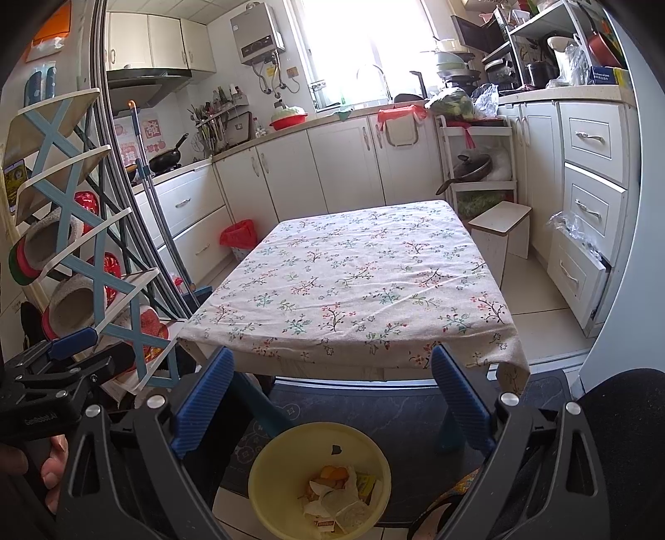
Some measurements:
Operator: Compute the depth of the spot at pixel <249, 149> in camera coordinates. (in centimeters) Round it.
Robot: About 144cm
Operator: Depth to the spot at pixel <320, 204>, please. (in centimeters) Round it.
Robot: About 156cm
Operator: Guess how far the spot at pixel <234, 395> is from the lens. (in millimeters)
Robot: About 475mm
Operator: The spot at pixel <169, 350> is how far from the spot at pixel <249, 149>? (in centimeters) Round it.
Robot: About 138cm
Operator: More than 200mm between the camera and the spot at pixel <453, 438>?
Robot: Yes
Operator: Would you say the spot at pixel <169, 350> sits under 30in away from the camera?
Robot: Yes
